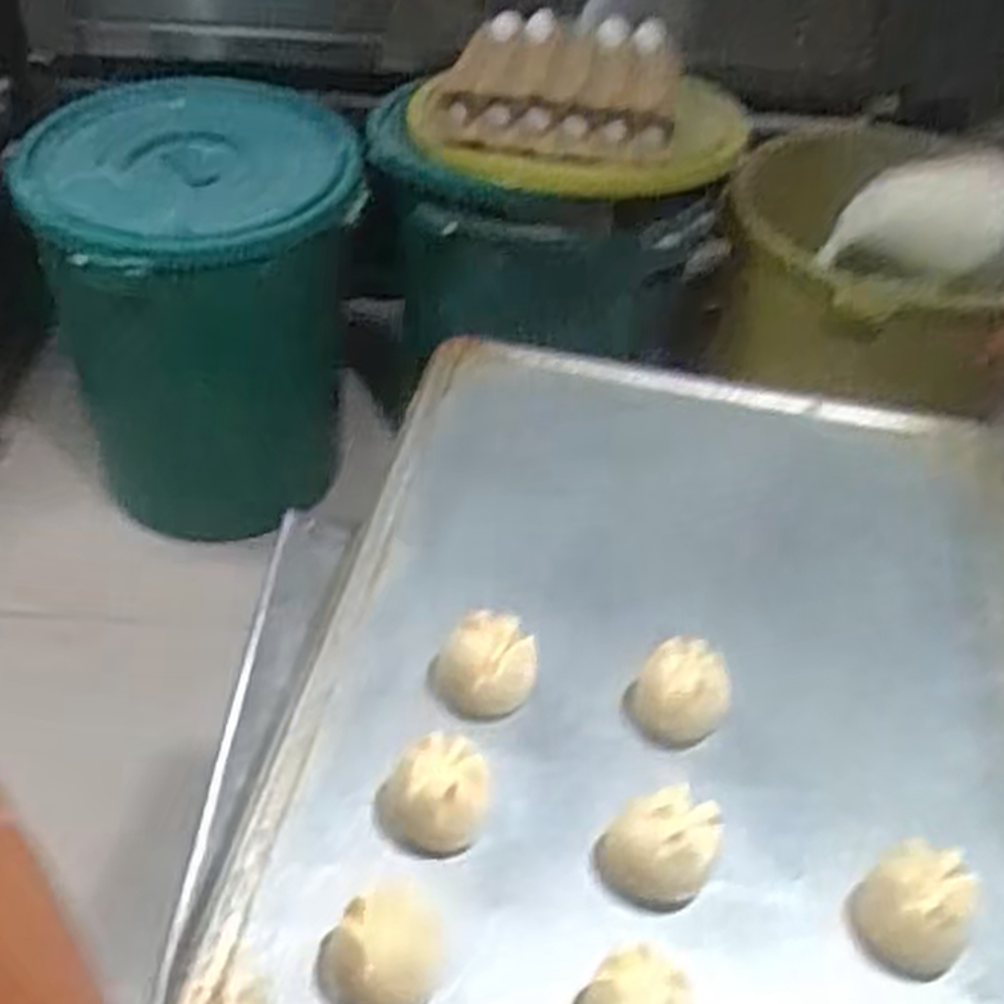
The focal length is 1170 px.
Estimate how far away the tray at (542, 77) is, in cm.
148.9
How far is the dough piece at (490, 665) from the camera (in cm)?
51.9
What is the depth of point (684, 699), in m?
0.506
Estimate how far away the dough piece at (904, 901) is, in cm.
44.6
